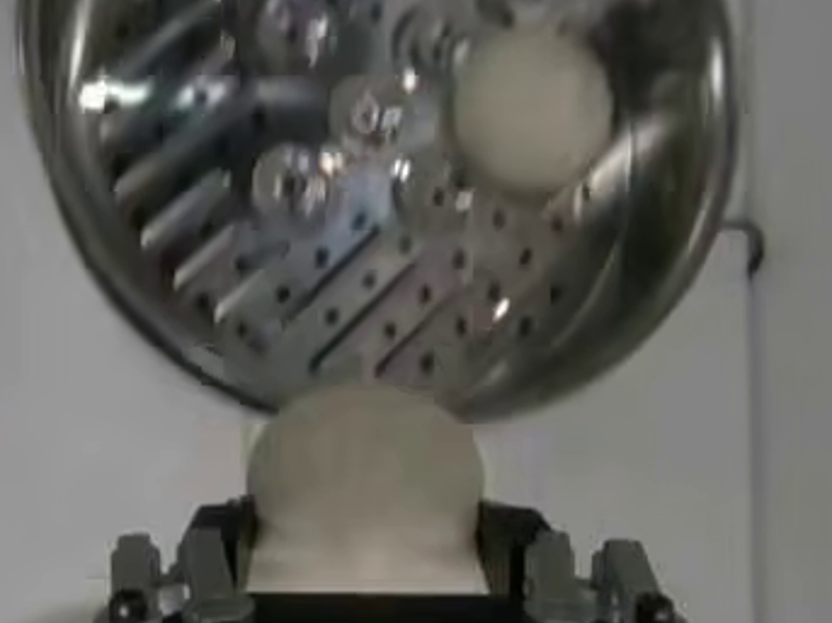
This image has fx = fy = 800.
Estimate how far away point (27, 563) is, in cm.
45.3
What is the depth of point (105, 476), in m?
0.468
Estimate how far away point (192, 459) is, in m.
0.480
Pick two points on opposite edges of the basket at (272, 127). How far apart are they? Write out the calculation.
True size ≈ 28.2 cm
Edge pixels: (40, 151), (733, 151)
Size in pixels = 733 − 40 = 693 px
